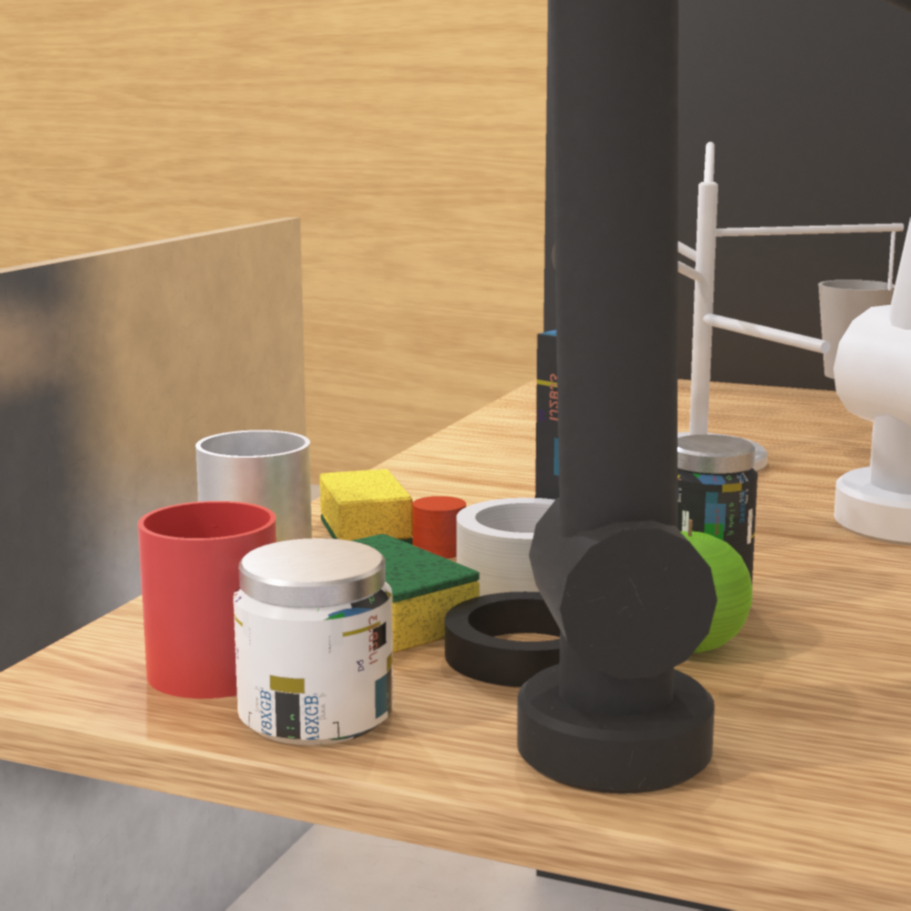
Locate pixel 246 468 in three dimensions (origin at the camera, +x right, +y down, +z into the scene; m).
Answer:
(-0.148, 0.009, 1.070)

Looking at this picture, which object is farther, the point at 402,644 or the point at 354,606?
the point at 402,644

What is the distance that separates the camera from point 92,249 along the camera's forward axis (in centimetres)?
425.6

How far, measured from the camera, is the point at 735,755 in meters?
0.82

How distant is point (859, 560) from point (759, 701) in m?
0.29

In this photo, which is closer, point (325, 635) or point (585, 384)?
point (585, 384)

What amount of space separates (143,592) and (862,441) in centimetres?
85.5

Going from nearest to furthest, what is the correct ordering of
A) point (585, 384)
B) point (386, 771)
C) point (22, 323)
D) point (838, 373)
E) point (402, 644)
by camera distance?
point (585, 384) → point (386, 771) → point (402, 644) → point (838, 373) → point (22, 323)

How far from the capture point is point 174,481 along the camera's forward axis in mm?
1756

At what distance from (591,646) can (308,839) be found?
1489mm

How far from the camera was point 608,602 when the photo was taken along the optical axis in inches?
29.58

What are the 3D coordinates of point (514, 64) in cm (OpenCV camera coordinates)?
(13.3, -88.5, 340.9)

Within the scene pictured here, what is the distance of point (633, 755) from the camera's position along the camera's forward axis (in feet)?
2.51

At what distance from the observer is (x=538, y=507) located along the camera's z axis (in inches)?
44.13

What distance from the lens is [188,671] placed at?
34.94 inches

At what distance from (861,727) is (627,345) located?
0.28 meters

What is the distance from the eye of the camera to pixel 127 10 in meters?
4.00
